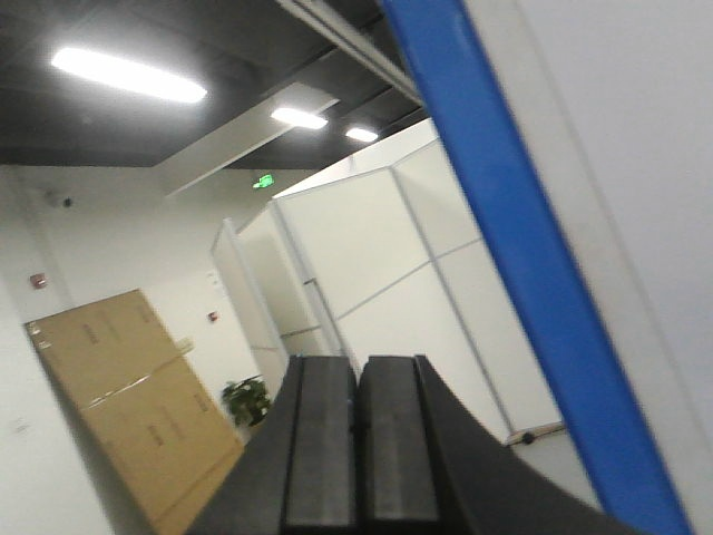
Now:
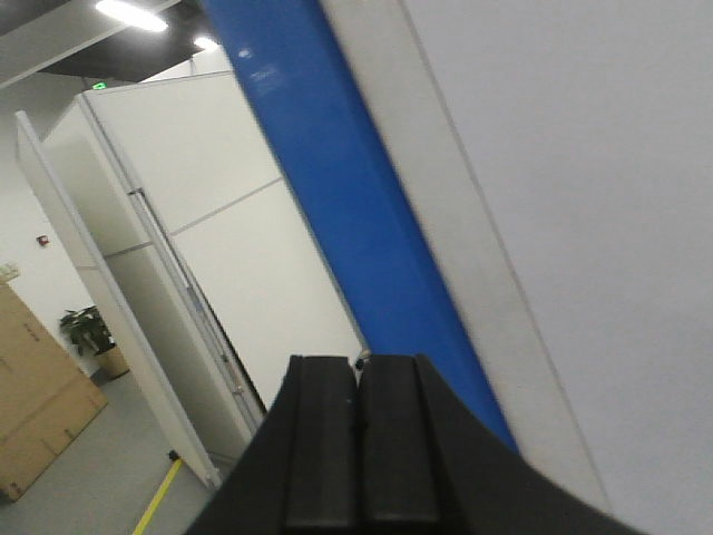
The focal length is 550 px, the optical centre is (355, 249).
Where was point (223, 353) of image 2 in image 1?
hidden
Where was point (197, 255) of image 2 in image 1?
[358, 339]
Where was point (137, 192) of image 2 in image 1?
[311, 281]
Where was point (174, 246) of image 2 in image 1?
[338, 330]
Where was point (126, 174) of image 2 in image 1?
[303, 266]
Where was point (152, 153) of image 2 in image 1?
[323, 247]
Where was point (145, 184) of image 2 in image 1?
[318, 274]
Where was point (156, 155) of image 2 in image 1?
[327, 249]
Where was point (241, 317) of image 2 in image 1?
hidden
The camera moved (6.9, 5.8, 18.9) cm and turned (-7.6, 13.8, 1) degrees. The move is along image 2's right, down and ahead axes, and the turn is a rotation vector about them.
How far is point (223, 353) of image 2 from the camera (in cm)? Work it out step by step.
Match in image 1: hidden, so can't triangulate
Depth ≈ 225.8 cm
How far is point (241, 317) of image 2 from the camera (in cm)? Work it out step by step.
Match in image 1: hidden, so can't triangulate
Depth ≈ 241.9 cm
